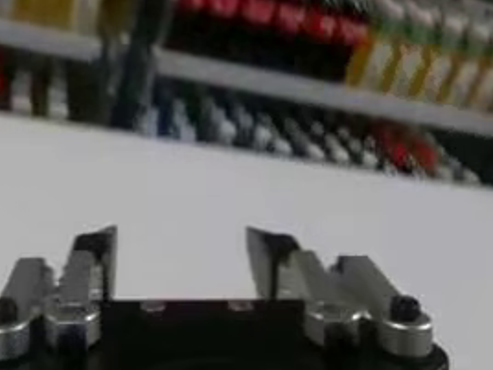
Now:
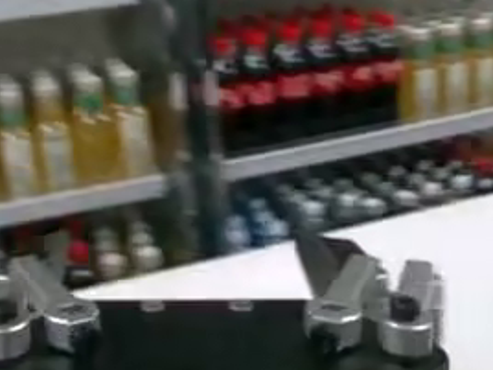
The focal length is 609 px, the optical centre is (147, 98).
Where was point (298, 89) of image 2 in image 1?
[261, 13]
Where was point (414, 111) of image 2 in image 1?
[359, 80]
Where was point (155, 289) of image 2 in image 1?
[43, 135]
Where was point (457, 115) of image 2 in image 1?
[394, 99]
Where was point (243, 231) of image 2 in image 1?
[156, 125]
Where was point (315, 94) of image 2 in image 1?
[274, 25]
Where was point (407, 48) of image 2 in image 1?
[377, 19]
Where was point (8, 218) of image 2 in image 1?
out of view
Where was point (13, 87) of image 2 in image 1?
out of view
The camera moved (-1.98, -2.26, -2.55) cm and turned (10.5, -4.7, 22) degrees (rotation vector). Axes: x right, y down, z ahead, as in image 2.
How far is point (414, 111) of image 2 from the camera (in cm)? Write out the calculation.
Match in image 1: (359, 80)
Lens distortion: small
With the camera's turn undone = (359, 80) rotated by (-10.5, 4.7, -22) degrees = (414, 100)
Parallax in y = 100 - 111 = -11 px
Pixels from centre = 100 - 98 = 2 px
Depth = (focal length × move down - pixels from centre × move ahead) / parallax = (609 × (-2.26) - 2 × (-2.55)) / (-11) = (-1376.34 - (-5.1)) / (-11) = -1371.24 / (-11) = 124.7 cm
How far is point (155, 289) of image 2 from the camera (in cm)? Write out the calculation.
Match in image 1: (43, 135)
Lens distortion: small
With the camera's turn undone = (43, 135) rotated by (-10.5, 4.7, -22) degrees = (134, 274)
Parallax in x = 134 - 155 = -21 px
Pixels from centre = 134 - 147 = -13 px
Depth = (focal length × move right - pixels from centre × move ahead) / parallax = (609 × (-1.98) - (-13) × (-2.55)) / (-21) = (-1205.82 - 33.15) / (-21) = -1238.97 / (-21) = 59.0 cm
